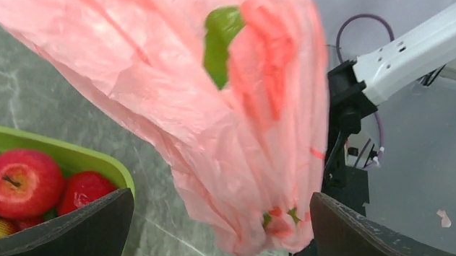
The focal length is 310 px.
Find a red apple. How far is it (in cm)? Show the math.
Position in the image: (22, 182)
Edge pixels: (22, 149), (22, 218)
Size in pixels = 218 - 149 = 69 px
True size ~ 7.4 cm
Depth = focal length * true size / size in pixels = 310 * 7.4 / 69 = 33.2 cm
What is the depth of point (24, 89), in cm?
52.5
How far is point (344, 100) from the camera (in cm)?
44.7
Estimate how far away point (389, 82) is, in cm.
42.2
